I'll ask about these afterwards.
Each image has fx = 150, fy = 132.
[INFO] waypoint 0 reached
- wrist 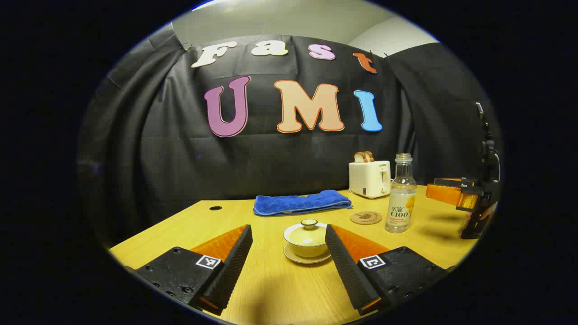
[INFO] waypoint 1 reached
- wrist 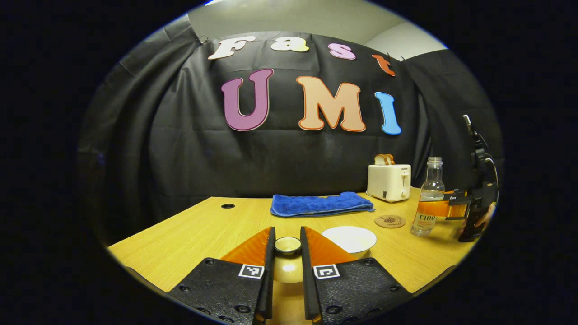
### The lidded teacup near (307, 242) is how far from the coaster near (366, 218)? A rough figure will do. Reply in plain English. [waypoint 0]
It's about 235 mm.

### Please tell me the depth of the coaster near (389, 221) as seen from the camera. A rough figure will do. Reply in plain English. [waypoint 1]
About 283 mm.

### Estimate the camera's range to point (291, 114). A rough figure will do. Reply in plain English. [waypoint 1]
Maybe 604 mm.

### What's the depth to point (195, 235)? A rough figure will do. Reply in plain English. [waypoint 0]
It's about 268 mm away.

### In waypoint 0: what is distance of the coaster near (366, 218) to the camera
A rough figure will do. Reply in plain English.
321 mm, roughly.

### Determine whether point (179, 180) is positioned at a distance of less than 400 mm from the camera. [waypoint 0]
no

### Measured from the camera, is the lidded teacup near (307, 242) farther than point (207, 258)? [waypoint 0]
yes

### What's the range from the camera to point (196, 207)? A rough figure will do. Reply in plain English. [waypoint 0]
Approximately 512 mm.

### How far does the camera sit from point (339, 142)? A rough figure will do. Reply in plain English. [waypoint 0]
About 668 mm.

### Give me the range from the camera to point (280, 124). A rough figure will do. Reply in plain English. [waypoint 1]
It's roughly 606 mm from the lens.

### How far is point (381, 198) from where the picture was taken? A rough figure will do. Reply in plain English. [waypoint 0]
The camera is 466 mm from point (381, 198).

